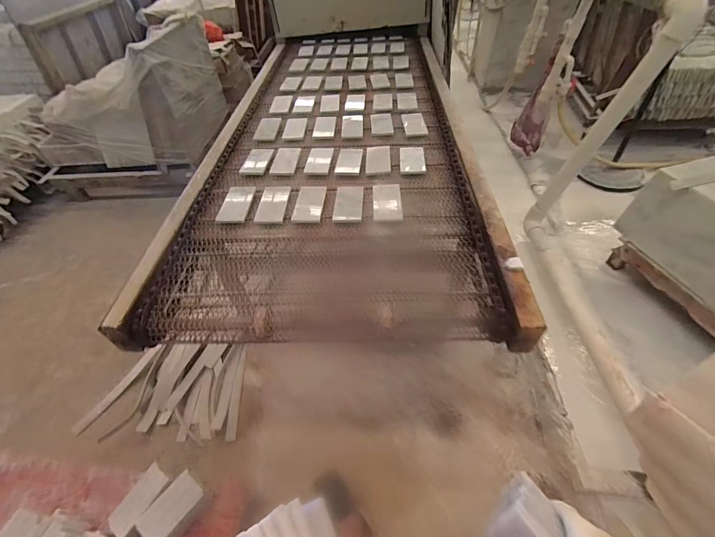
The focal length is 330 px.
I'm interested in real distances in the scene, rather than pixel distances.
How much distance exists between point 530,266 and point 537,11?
1.531m

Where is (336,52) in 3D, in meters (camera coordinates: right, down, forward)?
(-0.106, -1.110, 1.719)

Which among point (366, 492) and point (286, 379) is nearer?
point (366, 492)

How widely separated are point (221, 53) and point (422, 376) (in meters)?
2.480

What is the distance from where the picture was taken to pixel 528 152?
7.347 feet

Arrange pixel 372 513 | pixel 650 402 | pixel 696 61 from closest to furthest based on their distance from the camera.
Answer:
pixel 650 402 → pixel 372 513 → pixel 696 61

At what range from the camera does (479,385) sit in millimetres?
1250

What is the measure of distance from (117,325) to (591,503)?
51.89 inches

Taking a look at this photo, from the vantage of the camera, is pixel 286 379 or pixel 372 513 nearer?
pixel 372 513

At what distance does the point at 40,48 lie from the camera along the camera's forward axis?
6.391 feet

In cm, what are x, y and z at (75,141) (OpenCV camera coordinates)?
(-163.8, -73.7, 194.9)

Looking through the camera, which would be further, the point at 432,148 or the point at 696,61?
the point at 696,61

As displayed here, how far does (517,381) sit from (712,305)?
2.531 ft

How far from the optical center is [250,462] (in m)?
1.166

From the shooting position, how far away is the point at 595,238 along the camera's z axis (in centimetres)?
175.9

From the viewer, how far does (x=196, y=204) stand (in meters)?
0.940

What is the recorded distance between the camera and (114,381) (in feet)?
4.672

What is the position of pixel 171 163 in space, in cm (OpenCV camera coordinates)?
(-107.8, -61.2, 194.7)

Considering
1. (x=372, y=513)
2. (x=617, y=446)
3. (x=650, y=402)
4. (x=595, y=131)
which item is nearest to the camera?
(x=650, y=402)

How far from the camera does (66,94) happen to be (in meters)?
1.768

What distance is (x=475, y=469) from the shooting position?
1.058m

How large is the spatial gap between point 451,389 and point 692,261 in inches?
40.74

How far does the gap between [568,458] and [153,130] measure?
231.7 centimetres
